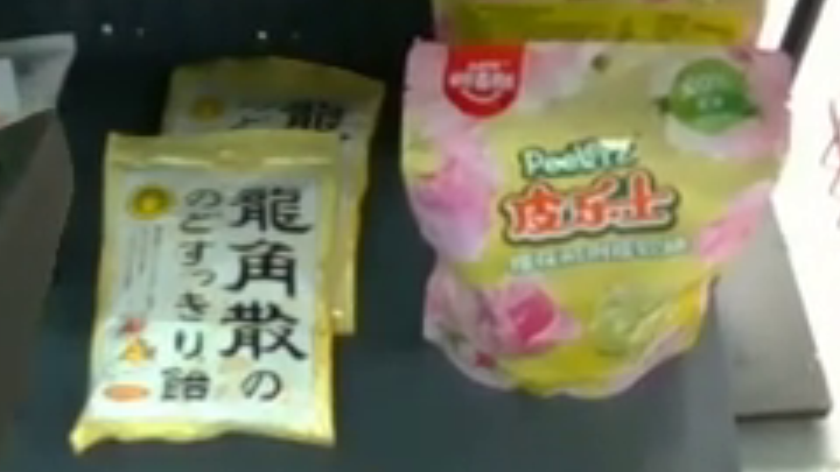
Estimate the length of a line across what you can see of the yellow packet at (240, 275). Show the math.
Real size ≈ 12.9 cm
Edge pixels: (100, 271), (338, 278)
Apparent size = √((338 − 100)² + (278 − 271)²) = 238 px
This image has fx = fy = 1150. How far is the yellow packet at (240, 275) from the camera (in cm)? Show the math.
Distance = focal length × real size / apparent size = 1150 × 12.9 / 238 = 62.3 cm
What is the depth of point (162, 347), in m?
0.60
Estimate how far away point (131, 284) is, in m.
0.62
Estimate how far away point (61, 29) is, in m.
0.73
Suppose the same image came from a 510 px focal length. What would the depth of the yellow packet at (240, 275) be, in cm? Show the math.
Distance = focal length × real size / apparent size = 510 × 12.9 / 238 = 27.6 cm
